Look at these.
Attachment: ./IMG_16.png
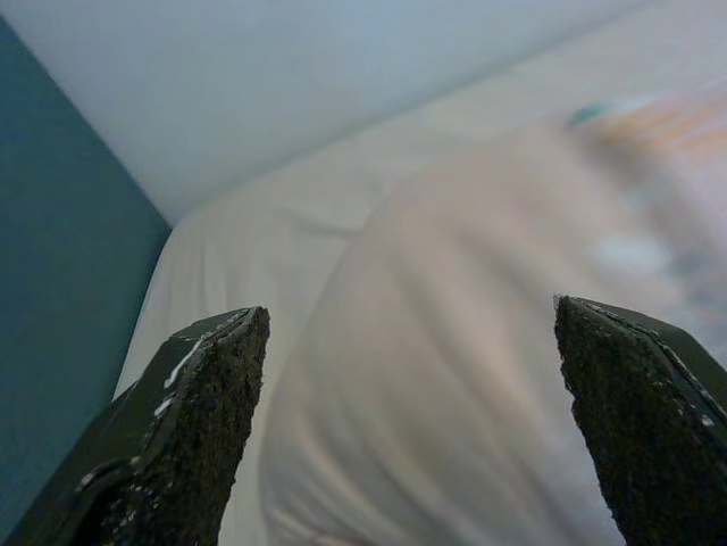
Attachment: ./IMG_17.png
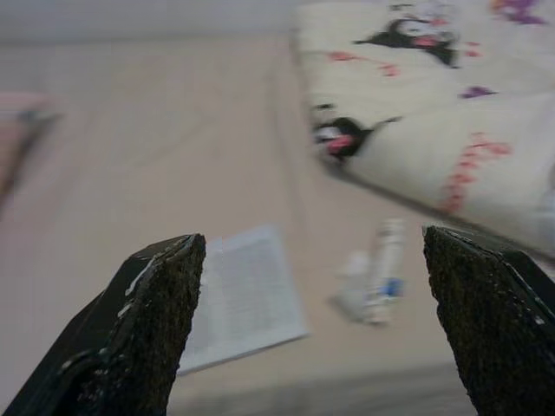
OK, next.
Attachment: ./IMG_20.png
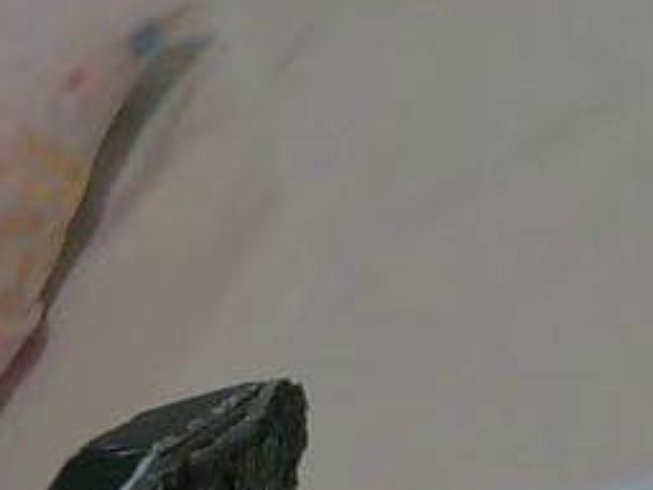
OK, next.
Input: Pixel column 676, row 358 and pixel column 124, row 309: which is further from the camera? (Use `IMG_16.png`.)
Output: pixel column 124, row 309
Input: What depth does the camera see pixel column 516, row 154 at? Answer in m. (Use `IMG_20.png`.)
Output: 0.645
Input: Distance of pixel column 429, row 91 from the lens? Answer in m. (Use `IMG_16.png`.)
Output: 0.822
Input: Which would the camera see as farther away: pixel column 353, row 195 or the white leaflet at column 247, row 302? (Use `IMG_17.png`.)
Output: pixel column 353, row 195
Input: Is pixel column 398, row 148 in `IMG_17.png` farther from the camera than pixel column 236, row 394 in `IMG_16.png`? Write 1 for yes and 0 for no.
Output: 1
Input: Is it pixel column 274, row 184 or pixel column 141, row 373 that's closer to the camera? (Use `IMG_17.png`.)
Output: pixel column 141, row 373
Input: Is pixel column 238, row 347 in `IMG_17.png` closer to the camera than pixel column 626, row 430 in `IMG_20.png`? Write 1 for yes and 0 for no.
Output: 1
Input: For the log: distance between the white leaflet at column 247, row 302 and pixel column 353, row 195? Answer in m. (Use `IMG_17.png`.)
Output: 0.227
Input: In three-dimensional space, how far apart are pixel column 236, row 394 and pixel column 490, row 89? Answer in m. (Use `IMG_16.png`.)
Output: 0.815
